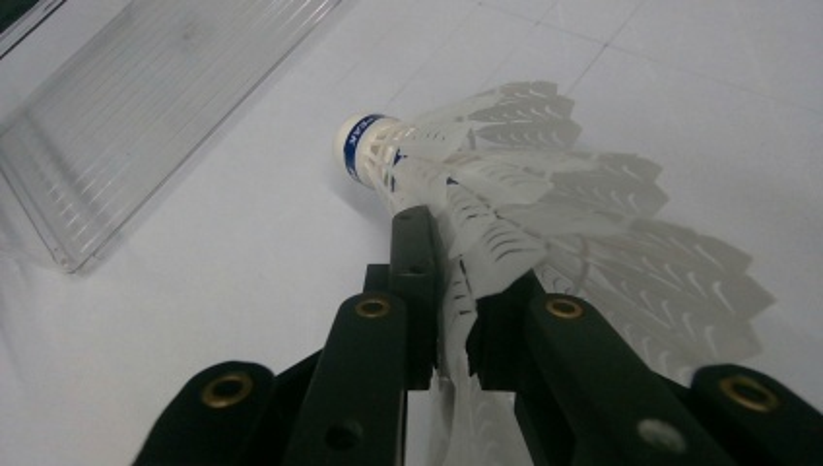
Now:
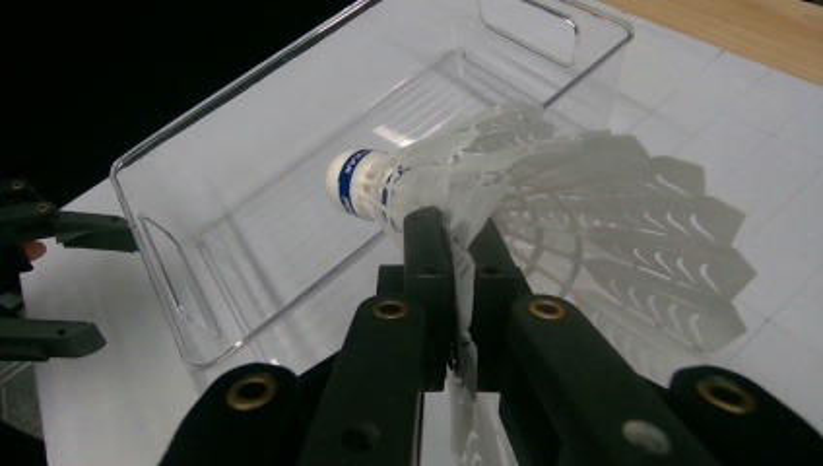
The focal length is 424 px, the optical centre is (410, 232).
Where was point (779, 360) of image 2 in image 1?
[618, 81]
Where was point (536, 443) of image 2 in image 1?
on the gripper
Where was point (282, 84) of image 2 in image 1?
out of view
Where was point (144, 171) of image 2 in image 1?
out of view
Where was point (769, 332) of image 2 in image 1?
[608, 57]
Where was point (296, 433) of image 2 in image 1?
on the gripper
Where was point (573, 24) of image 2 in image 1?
out of view
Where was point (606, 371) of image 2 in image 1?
on the gripper
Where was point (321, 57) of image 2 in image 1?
out of view
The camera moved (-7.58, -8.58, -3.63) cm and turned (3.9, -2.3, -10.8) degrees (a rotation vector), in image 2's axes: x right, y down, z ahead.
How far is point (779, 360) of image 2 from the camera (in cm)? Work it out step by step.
In image 1: (618, 81)
Lens distortion: small
With the camera's turn undone = (618, 81) rotated by (-3.9, 2.3, 10.8) degrees = (658, 153)
Disparity in y = 153 - 360 = -207 px
Pixels from centre = 153 - 232 = -79 px
Depth = (focal length * move down - pixels from centre * move ahead) / disparity = (424 * (-8.58) - (-79) * (-3.63)) / (-207) = (-3637.92 - 286.77) / (-207) = -3924.69 / (-207) = 19.0 cm
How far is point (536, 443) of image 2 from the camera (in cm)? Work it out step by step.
In image 1: it moves with the camera, so can't triangulate
Depth by eye: about 6.4 cm
